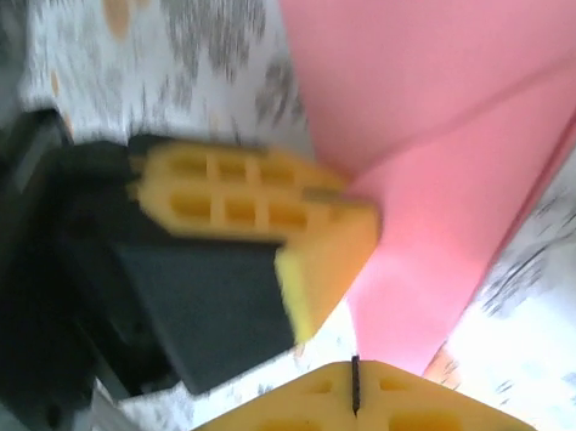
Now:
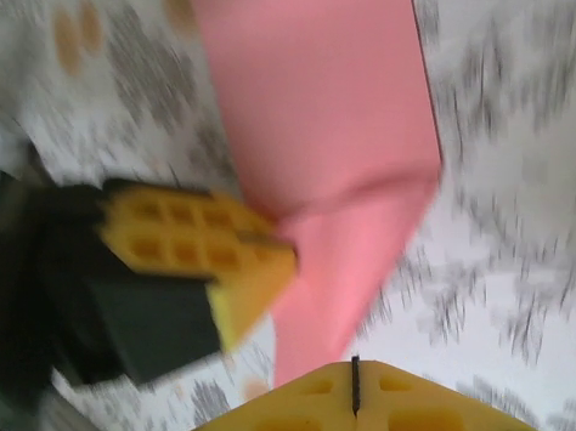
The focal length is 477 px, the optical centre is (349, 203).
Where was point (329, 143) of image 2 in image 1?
[461, 49]
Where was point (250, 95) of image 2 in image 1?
[342, 6]
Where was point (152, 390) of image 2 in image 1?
[207, 396]
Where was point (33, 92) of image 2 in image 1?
[81, 67]
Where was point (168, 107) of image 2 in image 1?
[231, 49]
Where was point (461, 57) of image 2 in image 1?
out of view
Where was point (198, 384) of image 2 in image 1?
[262, 387]
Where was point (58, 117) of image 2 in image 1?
[106, 89]
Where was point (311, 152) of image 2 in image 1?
[431, 66]
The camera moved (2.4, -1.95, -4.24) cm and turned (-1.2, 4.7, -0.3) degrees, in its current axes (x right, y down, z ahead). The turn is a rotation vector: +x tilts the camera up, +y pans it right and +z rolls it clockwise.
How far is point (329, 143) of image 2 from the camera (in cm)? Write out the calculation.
In image 1: (461, 49)
Lens distortion: small
Without the rotation = (461, 49) rotated by (1.2, -4.7, 0.3) degrees = (422, 41)
Shift in y = 41 − 143 = -102 px
Pixels from centre = 41 − 203 = -162 px
Depth = (focal length × move down − pixels from centre × move ahead) ÷ shift = (477 × (-1.95) − (-162) × (-4.24)) ÷ (-102) = (-930.15 − 686.88) ÷ (-102) = -1617.03 ÷ (-102) = 15.9 cm
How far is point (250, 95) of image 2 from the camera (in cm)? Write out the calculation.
In image 1: (342, 6)
Lens distortion: small
Without the rotation = (342, 6) rotated by (1.2, -4.7, 0.3) degrees = (304, -7)
Shift in y = -7 − 95 = -102 px
Pixels from centre = -7 − 203 = -210 px
Depth = (focal length × move down − pixels from centre × move ahead) ÷ shift = (477 × (-1.95) − (-210) × (-4.24)) ÷ (-102) = (-930.15 − 890.4) ÷ (-102) = -1820.55 ÷ (-102) = 17.8 cm
